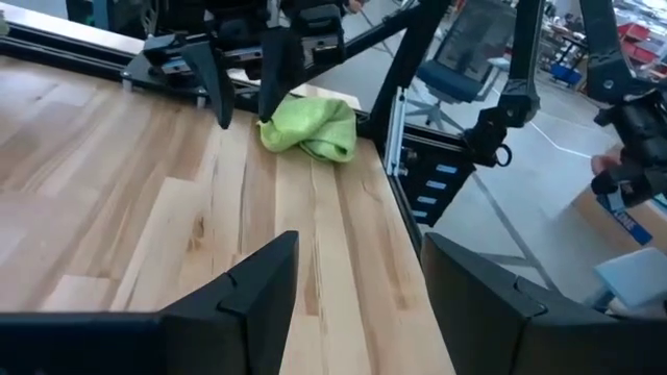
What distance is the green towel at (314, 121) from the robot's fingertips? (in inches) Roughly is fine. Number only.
16
